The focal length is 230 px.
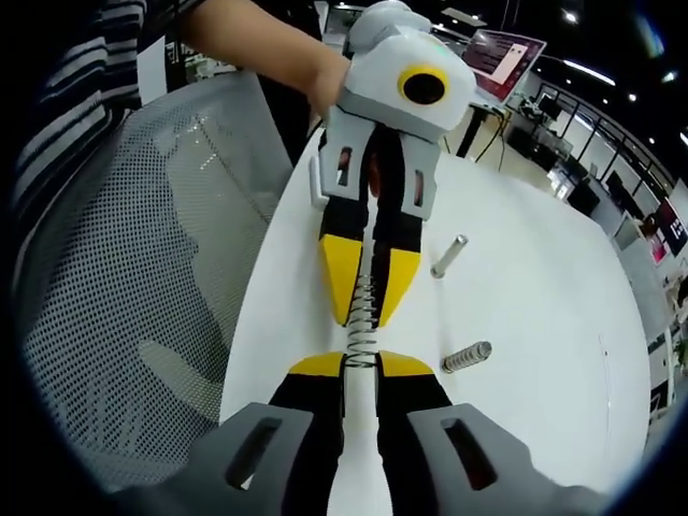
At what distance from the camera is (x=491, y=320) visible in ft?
0.70

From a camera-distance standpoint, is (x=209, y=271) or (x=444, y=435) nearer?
(x=444, y=435)

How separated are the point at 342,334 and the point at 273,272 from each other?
0.293 ft

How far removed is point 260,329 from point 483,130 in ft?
17.01

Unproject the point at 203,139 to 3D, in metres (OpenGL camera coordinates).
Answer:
(-0.156, 0.123, -0.179)

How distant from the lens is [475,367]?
18.0 centimetres

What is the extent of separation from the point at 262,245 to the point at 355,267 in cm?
14.9

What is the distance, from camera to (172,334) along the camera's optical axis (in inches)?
5.60

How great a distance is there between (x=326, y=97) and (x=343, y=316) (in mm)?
158

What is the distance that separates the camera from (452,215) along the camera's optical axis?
317mm

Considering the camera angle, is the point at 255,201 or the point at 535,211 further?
the point at 535,211

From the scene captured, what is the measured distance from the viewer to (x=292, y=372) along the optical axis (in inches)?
3.32

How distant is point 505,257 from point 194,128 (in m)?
0.43

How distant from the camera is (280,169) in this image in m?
0.31

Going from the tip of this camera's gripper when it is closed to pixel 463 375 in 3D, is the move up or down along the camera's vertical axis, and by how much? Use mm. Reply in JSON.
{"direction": "down", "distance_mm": 50}

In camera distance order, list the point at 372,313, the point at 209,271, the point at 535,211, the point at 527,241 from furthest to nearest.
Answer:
the point at 535,211 → the point at 527,241 → the point at 209,271 → the point at 372,313

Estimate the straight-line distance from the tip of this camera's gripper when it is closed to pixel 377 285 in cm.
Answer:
4.6

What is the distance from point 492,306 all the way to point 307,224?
238 millimetres

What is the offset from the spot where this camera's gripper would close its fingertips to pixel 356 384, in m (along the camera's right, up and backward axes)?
(-0.001, -0.040, -0.035)

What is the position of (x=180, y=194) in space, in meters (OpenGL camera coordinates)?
(-0.164, 0.059, -0.165)

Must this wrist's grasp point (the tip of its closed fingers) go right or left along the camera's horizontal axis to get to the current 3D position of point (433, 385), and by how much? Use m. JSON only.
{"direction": "right", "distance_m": 0.026}

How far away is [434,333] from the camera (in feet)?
0.65

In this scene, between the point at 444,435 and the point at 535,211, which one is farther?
the point at 535,211

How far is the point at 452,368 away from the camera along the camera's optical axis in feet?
0.55

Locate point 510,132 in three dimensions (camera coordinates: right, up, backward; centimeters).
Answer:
(341.2, 267.2, -353.2)

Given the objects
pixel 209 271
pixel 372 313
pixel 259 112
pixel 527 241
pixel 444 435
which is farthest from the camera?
pixel 527 241

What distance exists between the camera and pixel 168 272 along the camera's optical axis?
0.15 m
